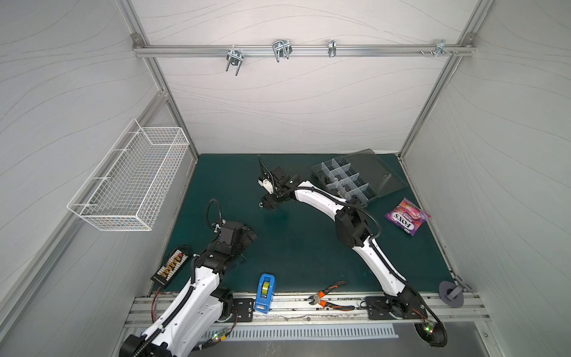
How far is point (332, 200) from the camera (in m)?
0.666
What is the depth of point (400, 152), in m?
1.276
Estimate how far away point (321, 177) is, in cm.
112.4
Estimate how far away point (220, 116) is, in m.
1.084
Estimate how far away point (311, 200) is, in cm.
70.9
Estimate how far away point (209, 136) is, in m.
1.161
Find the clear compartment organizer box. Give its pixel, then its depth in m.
(363, 176), 1.099 m
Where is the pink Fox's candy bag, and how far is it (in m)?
(408, 217), 0.966 m
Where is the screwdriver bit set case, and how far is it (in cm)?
(179, 255), 86.5 cm
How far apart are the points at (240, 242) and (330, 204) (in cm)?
33.6
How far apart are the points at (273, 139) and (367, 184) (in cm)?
53.6
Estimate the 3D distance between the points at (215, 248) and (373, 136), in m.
0.970
